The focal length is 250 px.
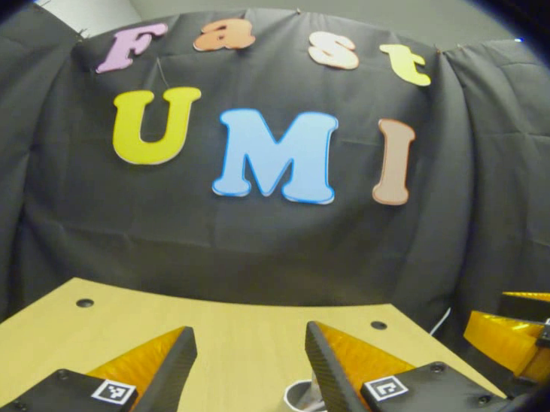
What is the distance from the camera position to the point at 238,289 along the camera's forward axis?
69.3 centimetres

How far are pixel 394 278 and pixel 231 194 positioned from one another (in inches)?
24.10

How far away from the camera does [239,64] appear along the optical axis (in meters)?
0.632

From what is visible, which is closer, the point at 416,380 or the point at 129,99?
the point at 416,380

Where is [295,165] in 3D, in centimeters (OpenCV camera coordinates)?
(6.0, -13.5, 68.5)

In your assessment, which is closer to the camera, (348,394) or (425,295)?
(348,394)

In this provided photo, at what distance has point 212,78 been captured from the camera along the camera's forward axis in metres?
0.633

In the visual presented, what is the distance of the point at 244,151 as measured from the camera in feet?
2.208

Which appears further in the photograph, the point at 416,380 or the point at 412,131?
the point at 412,131

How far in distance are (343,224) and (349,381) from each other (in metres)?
0.671

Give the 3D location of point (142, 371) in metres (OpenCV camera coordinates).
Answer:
(-0.057, 0.082, 0.070)

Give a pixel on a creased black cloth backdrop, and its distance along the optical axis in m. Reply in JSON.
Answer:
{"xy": [250, 237], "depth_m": 0.686}

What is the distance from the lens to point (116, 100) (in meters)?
0.619

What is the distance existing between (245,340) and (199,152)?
0.607 m

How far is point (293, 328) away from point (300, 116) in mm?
709

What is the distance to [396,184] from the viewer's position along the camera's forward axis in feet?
2.292

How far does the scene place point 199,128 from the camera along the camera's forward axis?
66.1 cm

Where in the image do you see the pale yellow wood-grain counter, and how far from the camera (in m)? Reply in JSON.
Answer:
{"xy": [235, 343], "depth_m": 0.504}

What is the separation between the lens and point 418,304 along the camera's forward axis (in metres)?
0.697
